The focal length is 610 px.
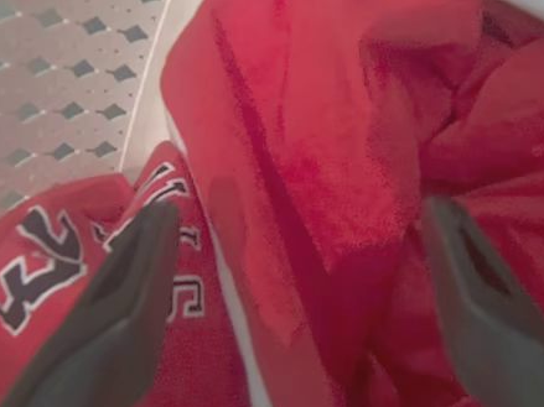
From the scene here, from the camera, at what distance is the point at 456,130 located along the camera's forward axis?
0.143 m

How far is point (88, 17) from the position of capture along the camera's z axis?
0.144 metres

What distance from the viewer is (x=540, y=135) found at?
140 mm

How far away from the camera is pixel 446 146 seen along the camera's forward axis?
141mm

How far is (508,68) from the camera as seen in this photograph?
0.466ft

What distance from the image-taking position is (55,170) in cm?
16.0

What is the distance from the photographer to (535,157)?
0.141 m

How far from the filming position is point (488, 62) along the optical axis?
145mm

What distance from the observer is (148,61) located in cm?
17.1

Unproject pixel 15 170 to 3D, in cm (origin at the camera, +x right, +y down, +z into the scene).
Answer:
(-6.1, -0.8, 14.8)
